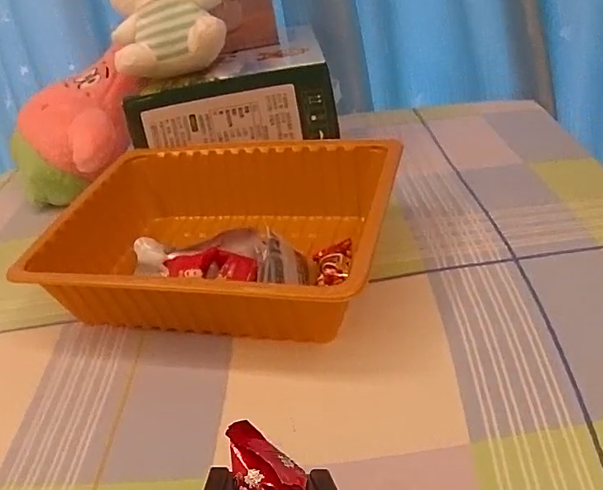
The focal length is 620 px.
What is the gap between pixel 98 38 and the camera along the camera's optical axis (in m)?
0.970

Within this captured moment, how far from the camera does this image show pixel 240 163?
1.829ft

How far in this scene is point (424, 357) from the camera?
390 mm

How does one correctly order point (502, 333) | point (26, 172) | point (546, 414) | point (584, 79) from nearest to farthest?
point (546, 414) < point (502, 333) < point (26, 172) < point (584, 79)

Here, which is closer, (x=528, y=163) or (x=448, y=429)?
(x=448, y=429)

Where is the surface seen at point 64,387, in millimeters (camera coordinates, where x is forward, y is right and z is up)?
(414, -171, -100)

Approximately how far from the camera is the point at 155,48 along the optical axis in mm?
583

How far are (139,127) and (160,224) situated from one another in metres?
0.102

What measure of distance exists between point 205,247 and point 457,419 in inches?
9.40

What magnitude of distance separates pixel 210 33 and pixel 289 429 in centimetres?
38.7

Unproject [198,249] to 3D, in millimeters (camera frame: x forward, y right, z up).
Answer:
(482, -81, -3)

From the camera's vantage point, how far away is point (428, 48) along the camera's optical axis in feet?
2.940

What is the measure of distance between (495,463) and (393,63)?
2.345 ft

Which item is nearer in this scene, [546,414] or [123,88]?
[546,414]

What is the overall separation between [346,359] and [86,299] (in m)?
0.198

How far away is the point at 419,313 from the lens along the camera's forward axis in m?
0.430

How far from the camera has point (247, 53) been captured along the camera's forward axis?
67.0cm

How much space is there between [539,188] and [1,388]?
50.7 centimetres

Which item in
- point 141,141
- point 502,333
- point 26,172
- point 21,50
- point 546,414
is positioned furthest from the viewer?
point 21,50

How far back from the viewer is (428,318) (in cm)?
42.3

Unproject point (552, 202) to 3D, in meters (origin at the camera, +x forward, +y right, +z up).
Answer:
(0.537, 0.231, 0.044)

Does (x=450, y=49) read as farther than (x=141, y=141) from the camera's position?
Yes

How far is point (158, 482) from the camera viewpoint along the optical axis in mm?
328
